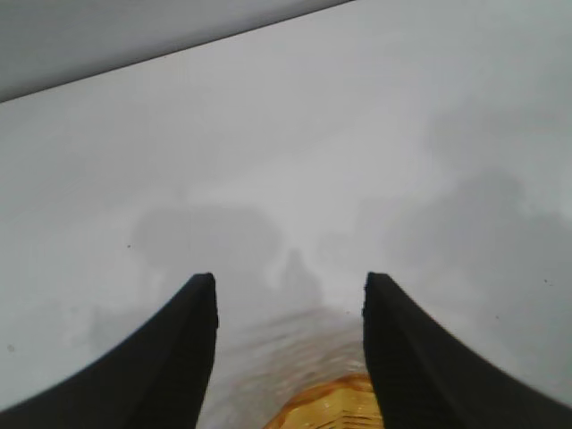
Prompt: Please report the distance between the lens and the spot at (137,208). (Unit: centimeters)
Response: Roughly 30.1 centimeters.

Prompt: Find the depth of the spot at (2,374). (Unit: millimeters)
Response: Roughly 268 millimeters.

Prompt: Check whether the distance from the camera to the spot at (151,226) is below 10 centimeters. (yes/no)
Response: No.

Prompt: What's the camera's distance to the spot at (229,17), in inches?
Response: Roughly 13.7 inches.

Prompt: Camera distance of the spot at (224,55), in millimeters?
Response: Roughly 345 millimeters.

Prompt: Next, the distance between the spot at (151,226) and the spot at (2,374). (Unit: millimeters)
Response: Roughly 117 millimeters.

